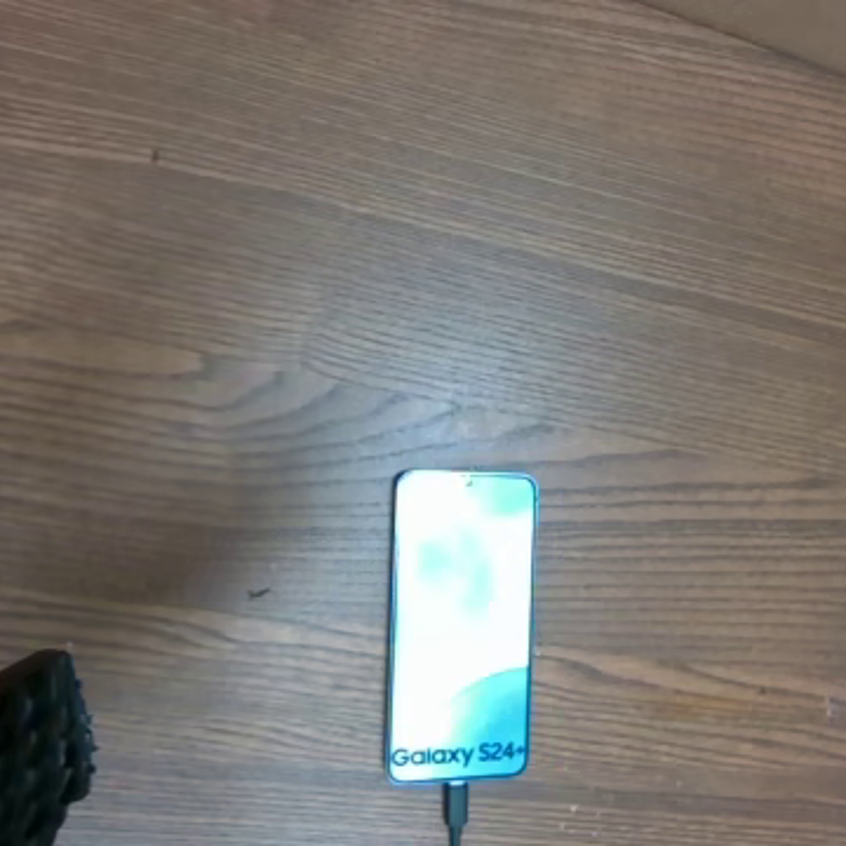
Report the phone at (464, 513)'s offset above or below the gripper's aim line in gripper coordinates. 14.2 cm down
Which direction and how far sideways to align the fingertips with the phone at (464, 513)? 0.6 cm to the right
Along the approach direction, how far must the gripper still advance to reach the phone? 26.1 cm
